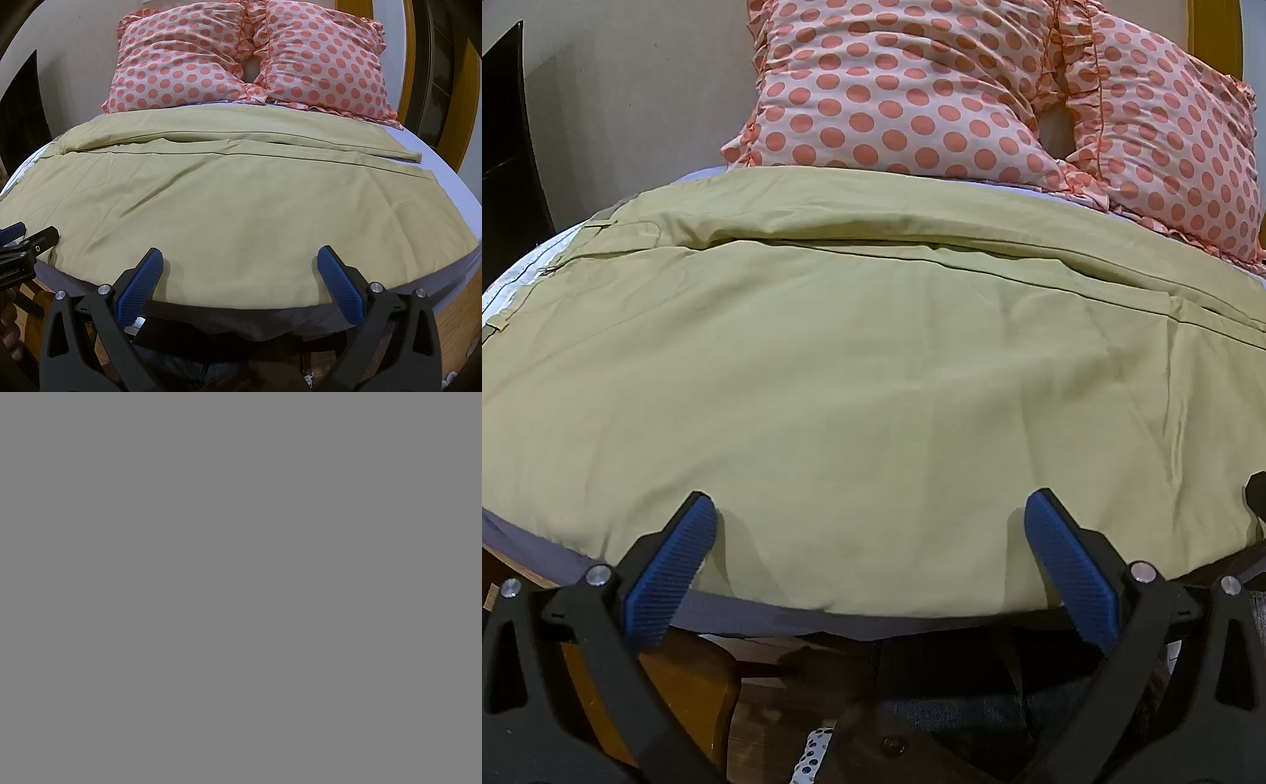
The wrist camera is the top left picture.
What's the as-the-crow-flies distance from the surface at <335, 242> to the surface at <321, 94>? (in cm) Digits only. 40.1
Camera distance of the surface at <264, 76>? (in cm) Digits only. 42.4
How far away from the viewer does the surface at <344, 151> sit? (in cm) Digits only. 22.0
I wonder if the surface at <321, 94> is further away from the camera than the surface at <228, 120>. Reply YES or NO. YES.
How far is the surface at <228, 120> to the surface at <157, 127>? (in cm) Digits only. 12.0
Determine the distance from the surface at <264, 76> to the surface at <344, 151>. (in cm) Digits only. 34.2
